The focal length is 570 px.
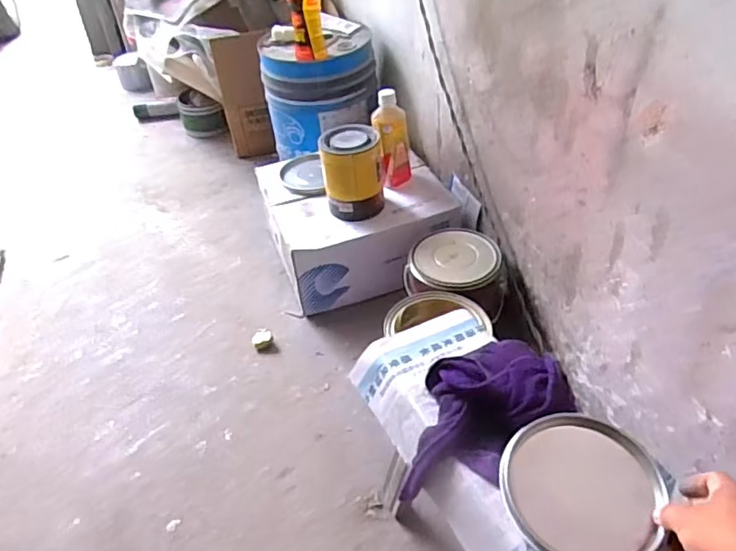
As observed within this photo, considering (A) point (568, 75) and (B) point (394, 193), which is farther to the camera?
(B) point (394, 193)

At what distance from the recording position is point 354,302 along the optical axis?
1.127 meters

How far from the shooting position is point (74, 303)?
1.197 m

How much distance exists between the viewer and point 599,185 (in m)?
0.714

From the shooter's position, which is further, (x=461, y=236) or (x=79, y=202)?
(x=79, y=202)

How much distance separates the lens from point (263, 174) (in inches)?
48.10

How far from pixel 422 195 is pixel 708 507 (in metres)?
0.783

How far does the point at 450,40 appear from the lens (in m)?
1.015

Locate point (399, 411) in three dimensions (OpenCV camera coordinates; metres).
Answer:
(0.036, 0.157, 0.653)

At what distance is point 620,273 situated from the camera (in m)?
0.718

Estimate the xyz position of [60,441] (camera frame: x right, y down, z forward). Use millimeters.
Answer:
(-503, 273, 930)

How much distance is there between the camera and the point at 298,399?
965 millimetres

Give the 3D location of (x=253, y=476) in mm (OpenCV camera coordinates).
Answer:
(-173, 305, 860)

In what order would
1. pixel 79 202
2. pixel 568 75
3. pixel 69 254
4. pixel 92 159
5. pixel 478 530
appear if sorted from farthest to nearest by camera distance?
pixel 92 159 > pixel 79 202 > pixel 69 254 > pixel 568 75 > pixel 478 530

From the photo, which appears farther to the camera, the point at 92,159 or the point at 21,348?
the point at 92,159

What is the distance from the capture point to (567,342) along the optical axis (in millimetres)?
887

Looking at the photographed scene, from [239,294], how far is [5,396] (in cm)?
46.0

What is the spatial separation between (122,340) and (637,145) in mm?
957

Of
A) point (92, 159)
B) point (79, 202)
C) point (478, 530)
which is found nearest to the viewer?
point (478, 530)

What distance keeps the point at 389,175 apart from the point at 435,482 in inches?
26.54

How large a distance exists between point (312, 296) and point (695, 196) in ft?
2.282

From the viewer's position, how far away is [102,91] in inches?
83.55

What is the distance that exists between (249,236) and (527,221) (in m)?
0.686
